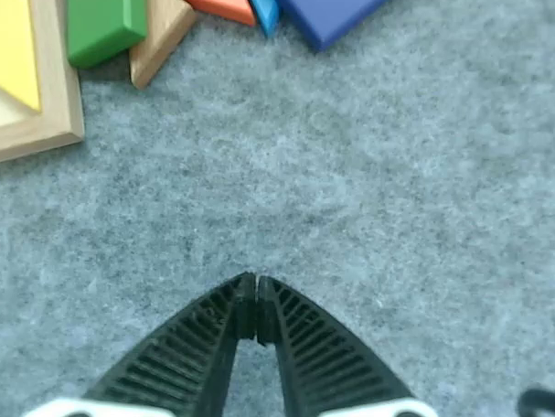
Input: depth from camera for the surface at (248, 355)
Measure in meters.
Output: 0.135m.
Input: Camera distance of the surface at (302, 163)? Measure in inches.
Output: 5.7in.
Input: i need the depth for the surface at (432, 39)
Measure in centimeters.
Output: 14.5cm.
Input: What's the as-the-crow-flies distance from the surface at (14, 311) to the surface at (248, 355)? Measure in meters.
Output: 0.086m.
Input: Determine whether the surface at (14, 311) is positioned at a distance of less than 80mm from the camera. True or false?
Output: False.
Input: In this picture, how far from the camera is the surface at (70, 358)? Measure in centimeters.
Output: 14.3cm.
